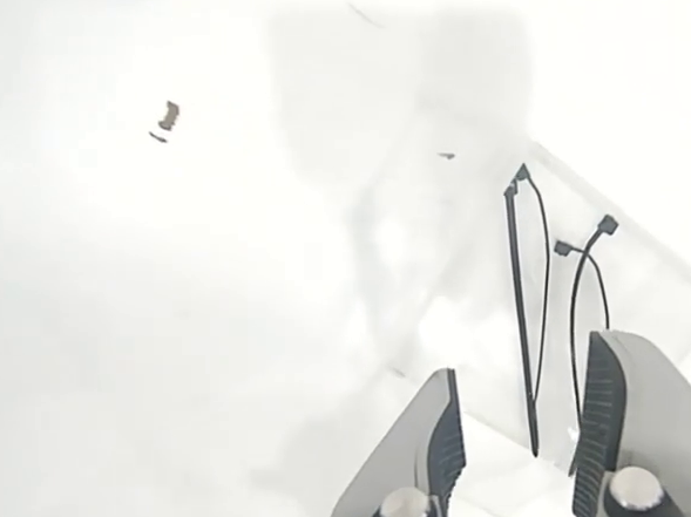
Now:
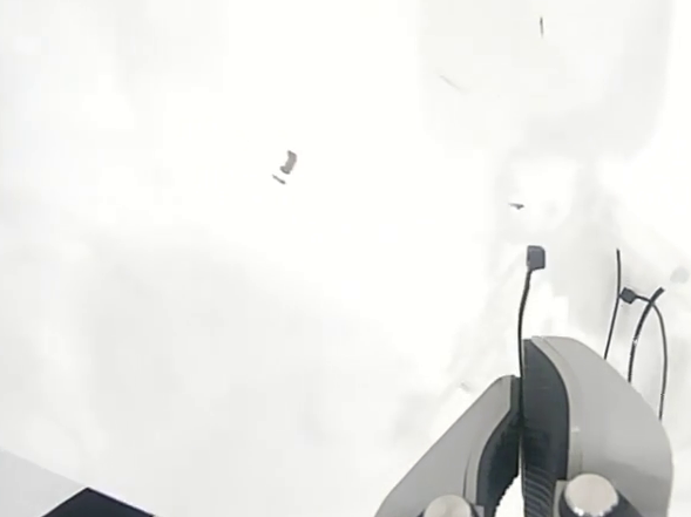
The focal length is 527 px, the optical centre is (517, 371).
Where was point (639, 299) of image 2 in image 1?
[574, 251]
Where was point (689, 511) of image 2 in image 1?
hidden
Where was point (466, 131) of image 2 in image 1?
[377, 74]
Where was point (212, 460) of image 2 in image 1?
[88, 499]
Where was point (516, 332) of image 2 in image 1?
[449, 299]
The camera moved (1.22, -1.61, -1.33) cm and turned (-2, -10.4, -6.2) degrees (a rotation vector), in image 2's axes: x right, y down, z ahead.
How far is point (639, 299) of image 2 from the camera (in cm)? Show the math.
Match in image 1: (574, 251)
Lens distortion: small
Without the rotation = (574, 251) rotated by (2, 10.4, 6.2) degrees = (689, 239)
Parallax in y = 239 - 299 = -60 px
Pixels from centre = 239 - 371 = -132 px
Depth = (focal length · move down - pixels from centre · move ahead) / parallax = (527 · (-1.61) - (-132) · (-1.33)) / (-60) = (-848.47 - 175.56) / (-60) = -1024.03 / (-60) = 17.1 cm
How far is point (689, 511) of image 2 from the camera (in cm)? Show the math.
Match in image 1: hidden, so can't triangulate
Depth ≈ 20.6 cm
